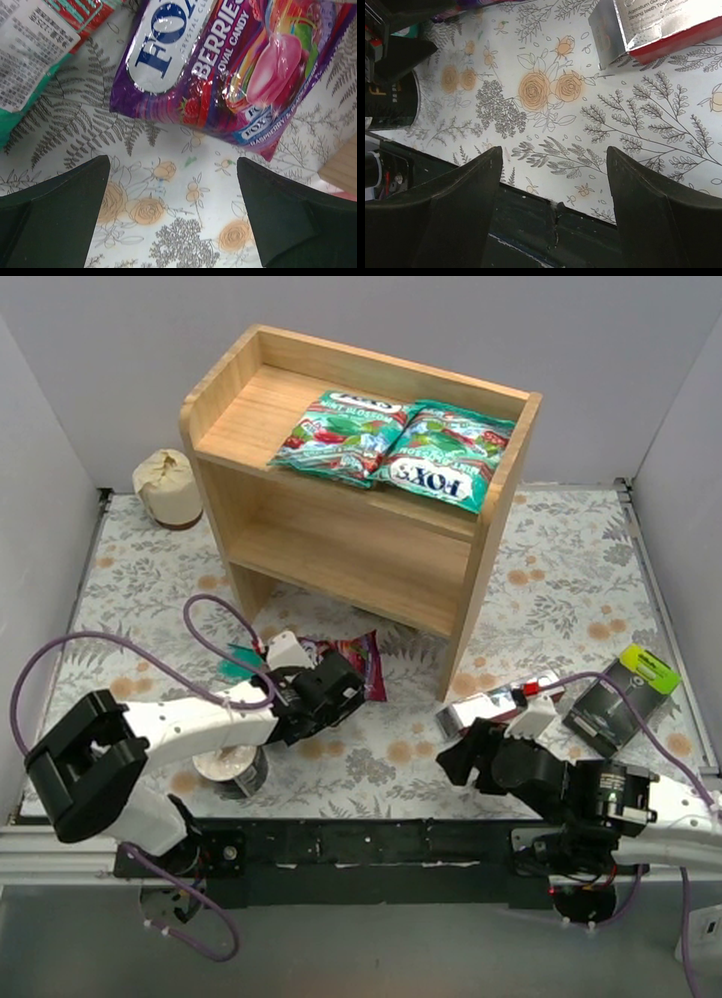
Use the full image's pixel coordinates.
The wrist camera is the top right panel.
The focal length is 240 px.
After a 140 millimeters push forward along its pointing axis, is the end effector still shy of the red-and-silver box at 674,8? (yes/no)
No.
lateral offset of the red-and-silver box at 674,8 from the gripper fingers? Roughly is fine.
Right: 71 millimeters.
